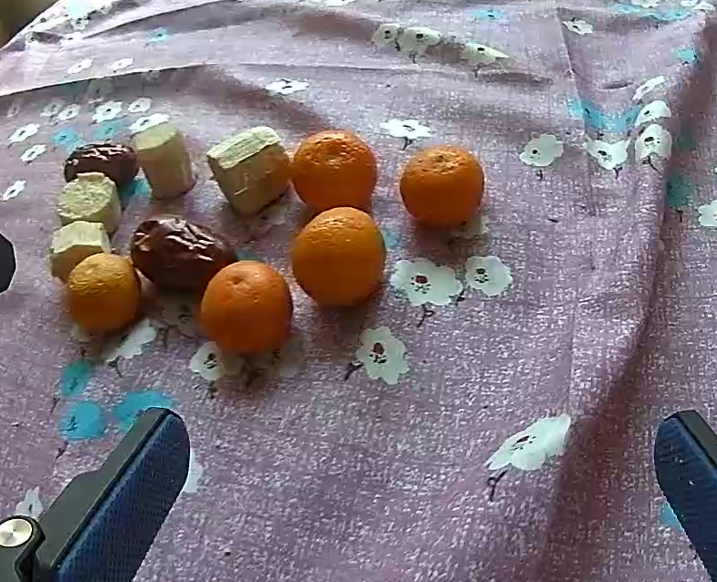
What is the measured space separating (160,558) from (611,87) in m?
0.309

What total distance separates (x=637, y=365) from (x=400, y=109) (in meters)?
0.181

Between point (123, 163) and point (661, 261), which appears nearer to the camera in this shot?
point (661, 261)

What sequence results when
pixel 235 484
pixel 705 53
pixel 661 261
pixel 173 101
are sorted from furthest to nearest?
pixel 173 101 > pixel 705 53 > pixel 661 261 > pixel 235 484

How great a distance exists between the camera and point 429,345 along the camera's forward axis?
19.5 cm

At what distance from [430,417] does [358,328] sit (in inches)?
1.67

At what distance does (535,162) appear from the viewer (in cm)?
24.4

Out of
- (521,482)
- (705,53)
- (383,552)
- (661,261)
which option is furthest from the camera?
(705,53)

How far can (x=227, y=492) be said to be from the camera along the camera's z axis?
0.560 feet

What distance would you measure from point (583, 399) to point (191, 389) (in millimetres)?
135

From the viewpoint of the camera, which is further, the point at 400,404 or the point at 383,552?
the point at 400,404

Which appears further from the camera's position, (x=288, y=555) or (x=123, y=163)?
(x=123, y=163)

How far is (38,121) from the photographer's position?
0.363m

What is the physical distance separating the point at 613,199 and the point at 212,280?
0.163 meters

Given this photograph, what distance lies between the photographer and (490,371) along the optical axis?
18.4cm

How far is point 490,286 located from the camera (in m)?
0.205

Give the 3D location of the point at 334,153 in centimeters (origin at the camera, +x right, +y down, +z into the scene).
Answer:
(-1.0, -5.6, 22.4)

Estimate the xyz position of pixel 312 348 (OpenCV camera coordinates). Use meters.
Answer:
(-0.016, 0.021, 0.200)

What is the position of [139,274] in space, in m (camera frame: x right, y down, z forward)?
(-0.096, -0.006, 0.233)

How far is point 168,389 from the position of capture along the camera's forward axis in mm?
199

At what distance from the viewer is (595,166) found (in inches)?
9.03

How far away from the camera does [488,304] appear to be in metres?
0.201
